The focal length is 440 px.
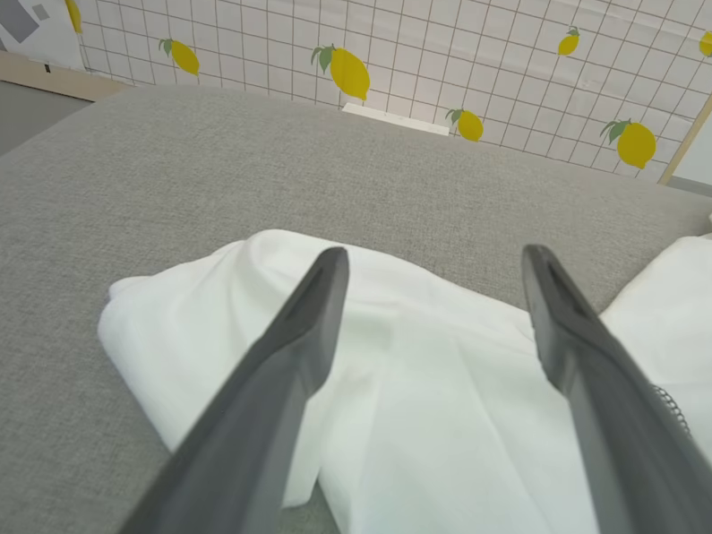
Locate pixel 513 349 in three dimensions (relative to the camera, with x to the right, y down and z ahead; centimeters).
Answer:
(7.3, 3.8, 19.8)

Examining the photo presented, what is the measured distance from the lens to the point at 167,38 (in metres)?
0.878

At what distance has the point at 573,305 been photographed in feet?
0.279

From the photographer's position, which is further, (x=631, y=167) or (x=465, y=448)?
(x=631, y=167)

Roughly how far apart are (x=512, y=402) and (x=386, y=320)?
64 mm

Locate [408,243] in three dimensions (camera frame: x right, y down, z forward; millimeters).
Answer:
(31, -14, 252)

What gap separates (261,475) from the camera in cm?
6.7

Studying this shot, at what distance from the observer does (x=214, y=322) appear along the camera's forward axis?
183mm

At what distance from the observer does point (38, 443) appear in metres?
0.167

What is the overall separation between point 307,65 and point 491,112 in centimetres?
37.3

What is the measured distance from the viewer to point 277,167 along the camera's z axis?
0.990 ft

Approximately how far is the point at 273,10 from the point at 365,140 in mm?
599

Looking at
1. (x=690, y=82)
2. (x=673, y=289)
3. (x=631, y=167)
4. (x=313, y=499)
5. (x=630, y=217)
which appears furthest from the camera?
(x=631, y=167)

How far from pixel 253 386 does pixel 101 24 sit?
1.079 metres

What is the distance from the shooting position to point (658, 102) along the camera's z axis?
72.1 cm

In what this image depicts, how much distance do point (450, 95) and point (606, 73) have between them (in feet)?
0.949

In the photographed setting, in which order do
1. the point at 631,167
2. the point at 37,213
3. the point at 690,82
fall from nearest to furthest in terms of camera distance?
the point at 37,213 < the point at 690,82 < the point at 631,167

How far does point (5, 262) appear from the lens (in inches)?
8.98

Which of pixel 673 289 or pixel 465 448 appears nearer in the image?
pixel 465 448

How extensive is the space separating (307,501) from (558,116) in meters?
0.840

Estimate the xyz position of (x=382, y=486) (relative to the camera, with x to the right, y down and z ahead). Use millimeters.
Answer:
(10, 77, 160)

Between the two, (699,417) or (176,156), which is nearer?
(699,417)

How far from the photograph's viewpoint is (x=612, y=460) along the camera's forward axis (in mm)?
63
